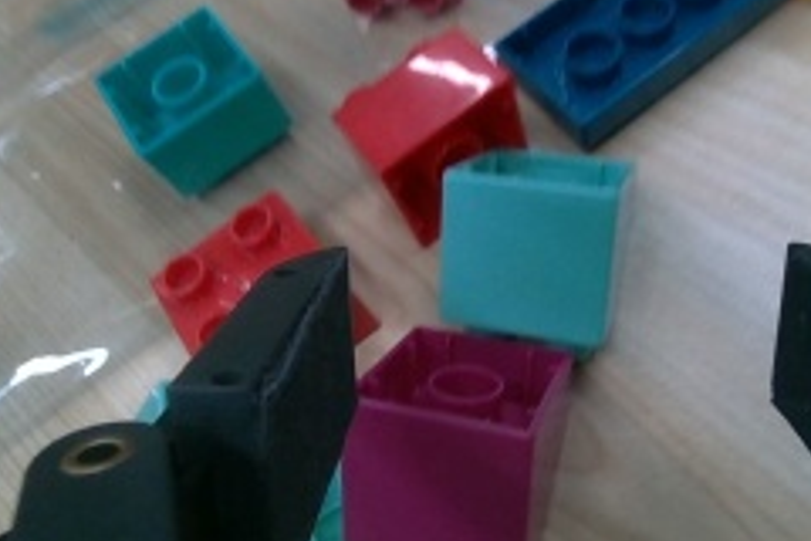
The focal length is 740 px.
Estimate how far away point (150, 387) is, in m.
0.158
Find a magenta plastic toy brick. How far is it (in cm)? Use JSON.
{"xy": [457, 434], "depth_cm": 11.3}
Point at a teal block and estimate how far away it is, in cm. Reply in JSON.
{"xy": [535, 204], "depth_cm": 12.8}
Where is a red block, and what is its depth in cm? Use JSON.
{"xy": [430, 116], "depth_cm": 13.8}
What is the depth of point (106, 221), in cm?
18.0
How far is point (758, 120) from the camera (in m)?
0.162
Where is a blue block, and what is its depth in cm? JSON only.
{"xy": [626, 35], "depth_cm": 16.4}
